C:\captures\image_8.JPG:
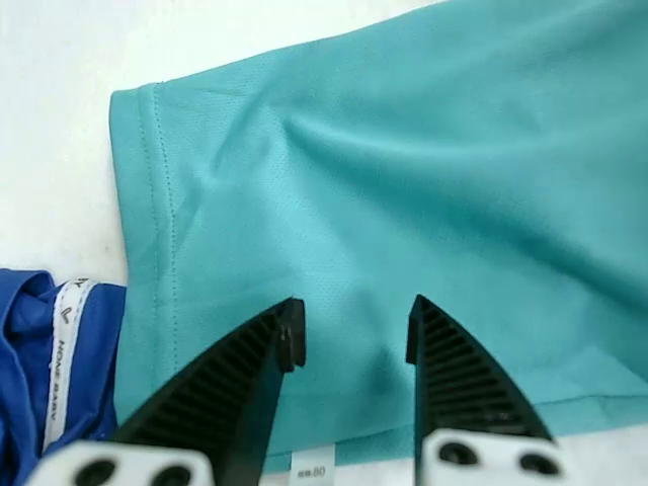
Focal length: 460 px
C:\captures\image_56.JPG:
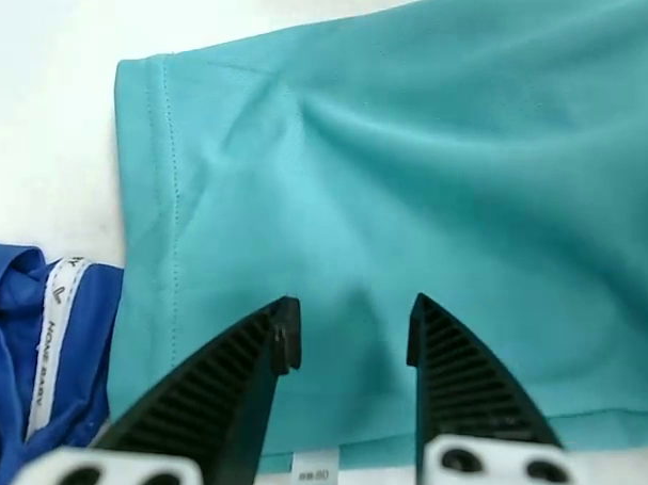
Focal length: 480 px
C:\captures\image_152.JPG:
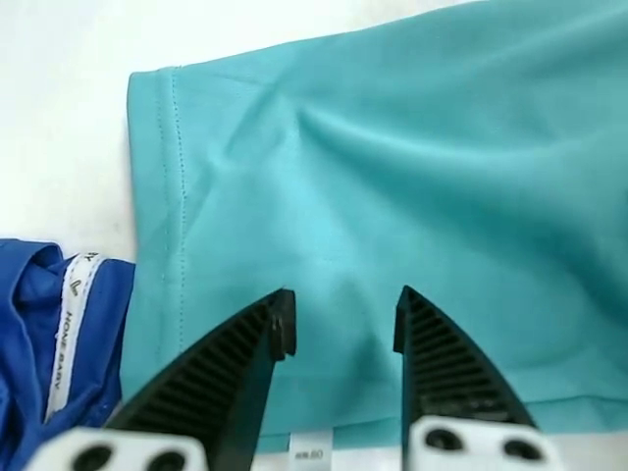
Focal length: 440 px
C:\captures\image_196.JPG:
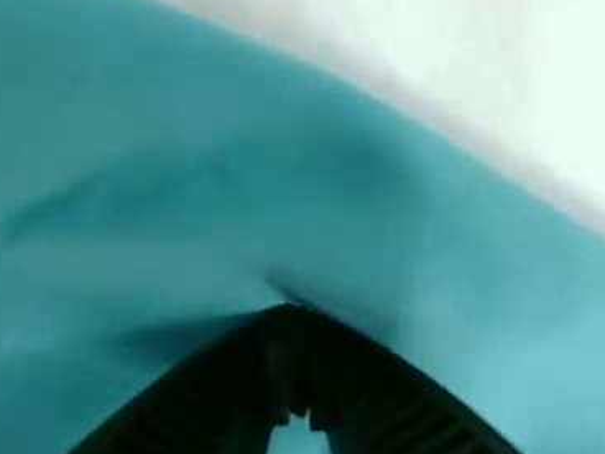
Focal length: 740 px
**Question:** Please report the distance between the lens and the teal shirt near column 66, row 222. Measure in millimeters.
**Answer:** 132mm

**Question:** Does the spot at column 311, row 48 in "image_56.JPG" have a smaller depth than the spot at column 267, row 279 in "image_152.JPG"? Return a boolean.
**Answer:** false

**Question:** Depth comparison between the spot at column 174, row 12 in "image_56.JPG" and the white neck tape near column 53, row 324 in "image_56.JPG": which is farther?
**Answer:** the spot at column 174, row 12 in "image_56.JPG"

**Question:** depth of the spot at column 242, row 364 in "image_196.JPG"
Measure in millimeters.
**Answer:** 117mm

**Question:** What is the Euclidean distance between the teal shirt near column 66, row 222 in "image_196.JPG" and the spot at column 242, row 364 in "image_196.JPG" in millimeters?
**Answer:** 41mm

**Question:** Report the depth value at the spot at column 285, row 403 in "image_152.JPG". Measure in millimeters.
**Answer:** 150mm

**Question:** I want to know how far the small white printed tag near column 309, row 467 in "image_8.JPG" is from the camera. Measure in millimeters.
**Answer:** 146mm

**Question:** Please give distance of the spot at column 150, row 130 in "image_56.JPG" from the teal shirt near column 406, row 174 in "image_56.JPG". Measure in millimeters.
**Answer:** 100mm

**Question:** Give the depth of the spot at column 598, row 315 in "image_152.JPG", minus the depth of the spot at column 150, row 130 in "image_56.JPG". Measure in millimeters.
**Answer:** -44mm

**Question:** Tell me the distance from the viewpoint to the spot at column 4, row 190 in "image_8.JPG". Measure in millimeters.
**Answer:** 210mm

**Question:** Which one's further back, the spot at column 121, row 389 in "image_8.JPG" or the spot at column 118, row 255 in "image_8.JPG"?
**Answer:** the spot at column 118, row 255 in "image_8.JPG"

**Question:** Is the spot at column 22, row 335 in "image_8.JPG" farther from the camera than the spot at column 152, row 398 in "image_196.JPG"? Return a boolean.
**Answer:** true

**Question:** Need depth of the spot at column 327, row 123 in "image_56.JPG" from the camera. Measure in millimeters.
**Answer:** 175mm

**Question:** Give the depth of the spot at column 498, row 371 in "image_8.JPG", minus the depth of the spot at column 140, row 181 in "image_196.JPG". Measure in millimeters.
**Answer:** -37mm

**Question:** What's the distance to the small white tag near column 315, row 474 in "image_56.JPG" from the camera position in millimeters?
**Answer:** 145mm

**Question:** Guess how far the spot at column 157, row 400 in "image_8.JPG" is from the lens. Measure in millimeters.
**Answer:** 88mm

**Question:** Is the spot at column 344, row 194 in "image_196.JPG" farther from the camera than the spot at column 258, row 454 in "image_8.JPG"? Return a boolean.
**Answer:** true

